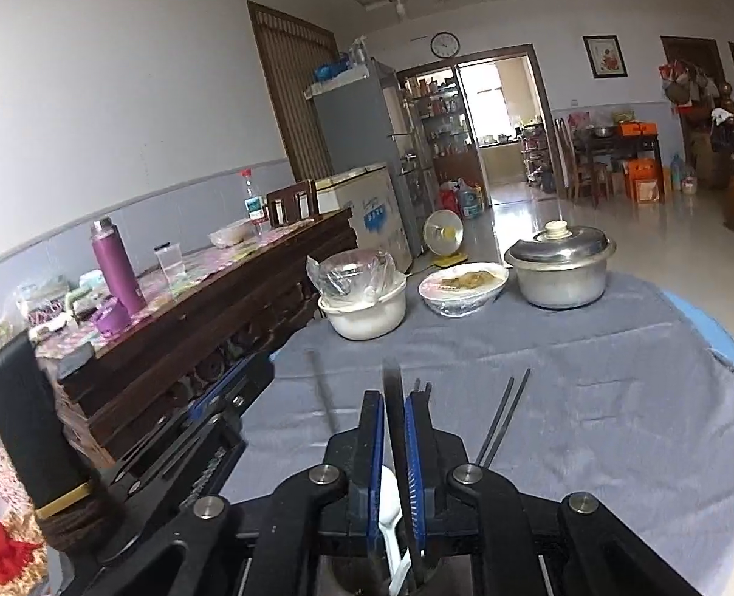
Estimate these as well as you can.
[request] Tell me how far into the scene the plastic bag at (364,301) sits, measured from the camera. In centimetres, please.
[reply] 68.5 cm
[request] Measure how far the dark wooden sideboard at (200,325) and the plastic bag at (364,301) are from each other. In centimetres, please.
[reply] 31.2 cm
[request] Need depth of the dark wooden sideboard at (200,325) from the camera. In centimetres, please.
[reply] 64.7 cm
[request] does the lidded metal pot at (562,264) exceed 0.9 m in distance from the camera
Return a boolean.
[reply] false
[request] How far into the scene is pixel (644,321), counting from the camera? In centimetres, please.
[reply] 48.5 cm
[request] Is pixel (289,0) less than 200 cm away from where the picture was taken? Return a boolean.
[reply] false
